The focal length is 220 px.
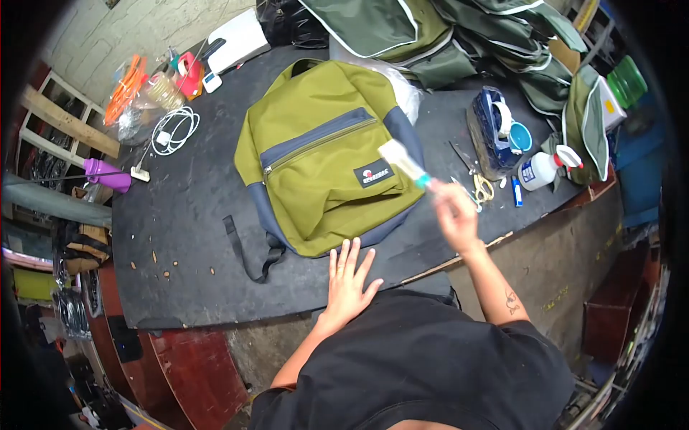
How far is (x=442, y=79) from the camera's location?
44.2cm

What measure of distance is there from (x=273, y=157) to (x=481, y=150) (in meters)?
0.469

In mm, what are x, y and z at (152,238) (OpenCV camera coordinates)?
(-581, 75, 498)

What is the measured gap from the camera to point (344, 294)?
0.385 metres

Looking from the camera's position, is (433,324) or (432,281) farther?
(432,281)

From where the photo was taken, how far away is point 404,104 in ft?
1.455

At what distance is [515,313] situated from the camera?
0.264m

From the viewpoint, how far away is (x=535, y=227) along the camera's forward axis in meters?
1.044

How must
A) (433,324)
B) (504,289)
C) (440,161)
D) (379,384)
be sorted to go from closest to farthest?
(379,384) → (433,324) → (504,289) → (440,161)

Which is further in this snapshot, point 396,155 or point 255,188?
point 255,188

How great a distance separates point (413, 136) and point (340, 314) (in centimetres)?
37.6

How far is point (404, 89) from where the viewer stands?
0.440m

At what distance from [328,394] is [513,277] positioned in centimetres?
157.8

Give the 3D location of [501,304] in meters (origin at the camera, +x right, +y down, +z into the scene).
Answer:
(0.277, 0.155, 0.280)

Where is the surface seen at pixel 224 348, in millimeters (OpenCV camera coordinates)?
(-750, 876, 1090)

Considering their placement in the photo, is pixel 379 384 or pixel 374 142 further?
pixel 374 142

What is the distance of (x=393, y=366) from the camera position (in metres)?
0.188

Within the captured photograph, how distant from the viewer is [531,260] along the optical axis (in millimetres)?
1069

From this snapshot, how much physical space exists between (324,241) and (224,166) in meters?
0.338

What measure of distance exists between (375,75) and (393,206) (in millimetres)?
289

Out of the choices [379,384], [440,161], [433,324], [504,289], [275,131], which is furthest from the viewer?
[440,161]

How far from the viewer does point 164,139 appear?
55.6 cm

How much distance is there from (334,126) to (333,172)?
89mm
